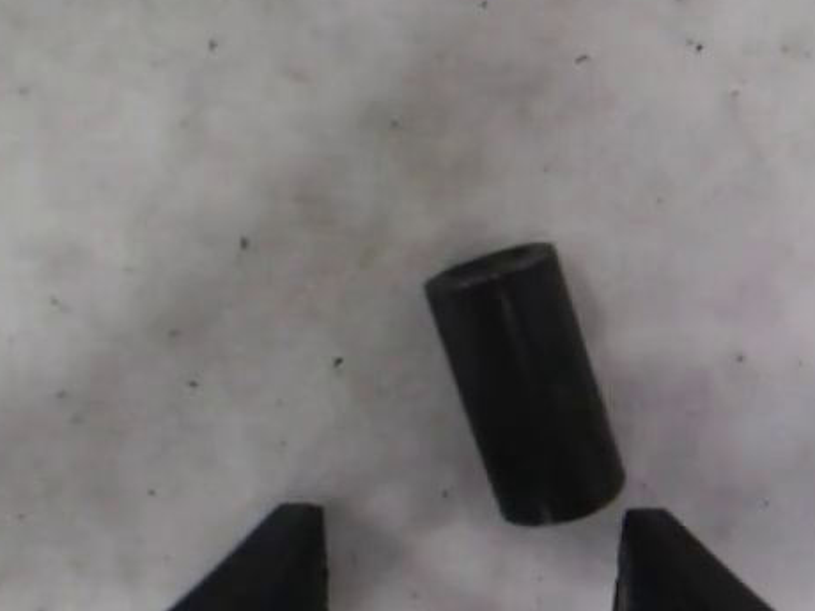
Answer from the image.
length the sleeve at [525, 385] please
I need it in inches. 1.4 inches.
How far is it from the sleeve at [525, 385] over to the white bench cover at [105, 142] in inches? 2.4 inches.
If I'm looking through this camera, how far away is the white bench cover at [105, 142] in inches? 4.3 inches.
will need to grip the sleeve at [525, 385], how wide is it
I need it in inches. 0.7 inches.
